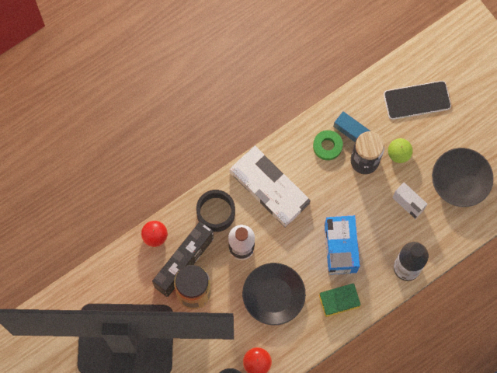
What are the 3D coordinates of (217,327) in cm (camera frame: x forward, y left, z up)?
(287.1, 6.8, -30.5)

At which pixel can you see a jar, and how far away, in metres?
[367,152], 3.085 metres

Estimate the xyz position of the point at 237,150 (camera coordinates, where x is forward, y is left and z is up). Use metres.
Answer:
(3.916, 0.033, 0.106)

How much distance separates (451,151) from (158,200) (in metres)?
1.025

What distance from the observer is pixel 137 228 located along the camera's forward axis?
317.4 centimetres

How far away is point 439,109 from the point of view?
10.660 feet

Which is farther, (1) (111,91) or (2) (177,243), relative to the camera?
(1) (111,91)

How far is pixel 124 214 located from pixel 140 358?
0.850m

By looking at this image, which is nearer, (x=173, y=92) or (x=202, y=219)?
(x=202, y=219)

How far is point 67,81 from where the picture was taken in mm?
3969

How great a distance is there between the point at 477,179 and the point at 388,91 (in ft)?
1.004

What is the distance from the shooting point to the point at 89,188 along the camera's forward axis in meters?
3.883

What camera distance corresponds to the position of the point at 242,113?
394.6cm

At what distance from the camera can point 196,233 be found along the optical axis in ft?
10.113

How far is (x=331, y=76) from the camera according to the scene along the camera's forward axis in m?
3.978

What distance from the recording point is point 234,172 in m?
3.175

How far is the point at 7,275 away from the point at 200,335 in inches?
40.18

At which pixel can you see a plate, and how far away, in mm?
[273, 294], 3131 mm
